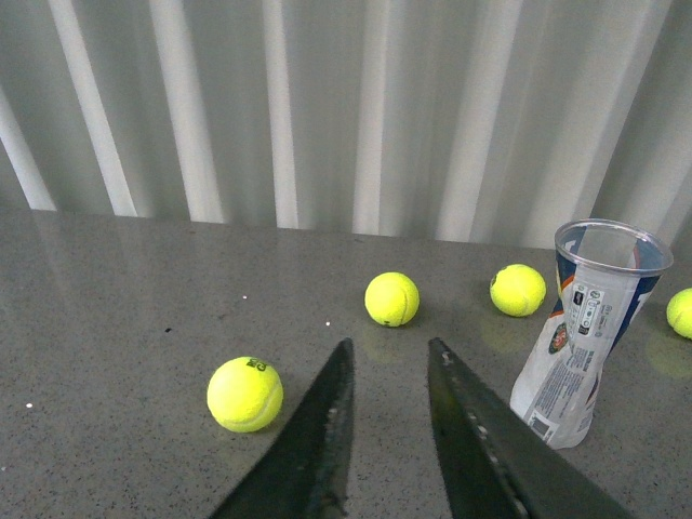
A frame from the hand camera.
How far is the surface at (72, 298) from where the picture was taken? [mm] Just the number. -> 554
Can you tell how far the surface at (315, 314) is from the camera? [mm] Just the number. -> 553
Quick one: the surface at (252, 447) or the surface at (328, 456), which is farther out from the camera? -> surface at (252, 447)
